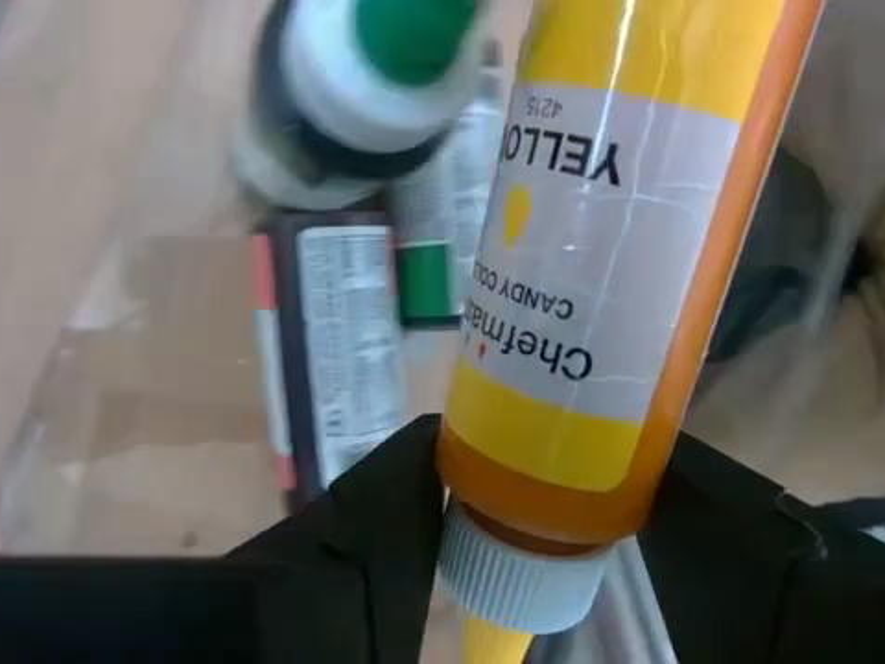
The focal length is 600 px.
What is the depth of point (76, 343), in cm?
15.7
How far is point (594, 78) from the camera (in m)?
0.070
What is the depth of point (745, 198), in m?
0.076
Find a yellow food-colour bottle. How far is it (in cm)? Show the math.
Location: (624, 240)
Edges: (473, 275), (704, 351)
Size in pixels = sqrt((704 - 473)**2 + (351 - 275)**2) = 243 px
True size ~ 3.3 cm
Depth = focal length * true size / size in pixels = 600 * 3.3 / 243 = 8.1 cm
